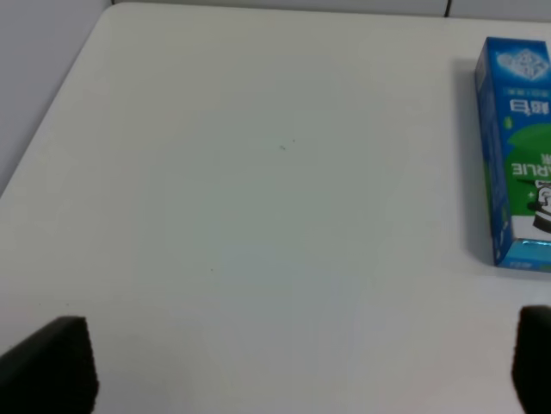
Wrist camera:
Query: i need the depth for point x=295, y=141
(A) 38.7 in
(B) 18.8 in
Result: B
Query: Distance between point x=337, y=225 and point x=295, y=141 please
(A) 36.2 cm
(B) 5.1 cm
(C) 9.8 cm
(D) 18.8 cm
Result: C
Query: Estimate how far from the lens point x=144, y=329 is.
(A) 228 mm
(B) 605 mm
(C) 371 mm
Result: C
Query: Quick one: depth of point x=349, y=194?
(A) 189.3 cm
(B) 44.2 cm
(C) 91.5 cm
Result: B
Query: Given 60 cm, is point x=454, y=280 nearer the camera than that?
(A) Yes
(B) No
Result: A
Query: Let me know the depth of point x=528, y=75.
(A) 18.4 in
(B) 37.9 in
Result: A
